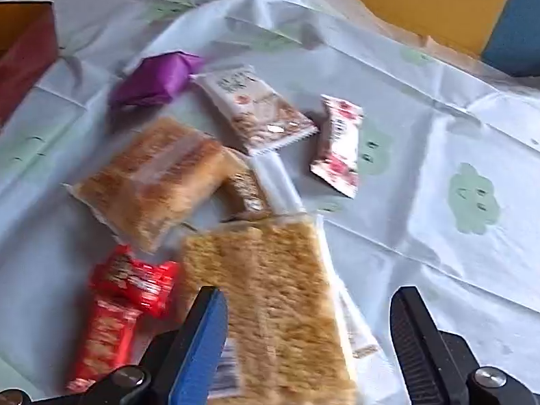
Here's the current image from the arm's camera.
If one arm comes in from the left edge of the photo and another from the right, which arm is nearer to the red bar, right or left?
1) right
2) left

2

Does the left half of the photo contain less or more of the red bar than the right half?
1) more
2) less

1

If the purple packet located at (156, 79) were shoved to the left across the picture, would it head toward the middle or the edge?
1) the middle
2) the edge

2

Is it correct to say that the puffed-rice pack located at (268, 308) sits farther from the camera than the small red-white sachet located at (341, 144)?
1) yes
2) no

2

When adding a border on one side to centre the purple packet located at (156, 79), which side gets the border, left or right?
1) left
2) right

1

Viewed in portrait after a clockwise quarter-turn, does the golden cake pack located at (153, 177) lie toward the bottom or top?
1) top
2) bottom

1

